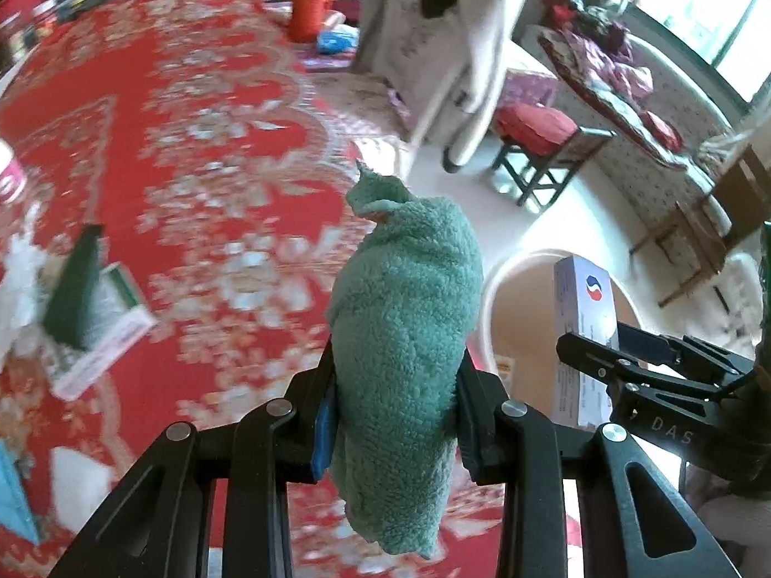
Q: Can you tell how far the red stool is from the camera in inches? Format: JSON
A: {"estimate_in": 48.2}
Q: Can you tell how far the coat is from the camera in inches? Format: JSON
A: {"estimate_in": 22.1}
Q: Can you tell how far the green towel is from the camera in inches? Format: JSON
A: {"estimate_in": 3.4}
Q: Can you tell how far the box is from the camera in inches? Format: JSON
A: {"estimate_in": 7.2}
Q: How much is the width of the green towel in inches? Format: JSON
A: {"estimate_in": 1.4}
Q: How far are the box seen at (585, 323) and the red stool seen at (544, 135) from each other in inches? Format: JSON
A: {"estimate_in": 50.4}
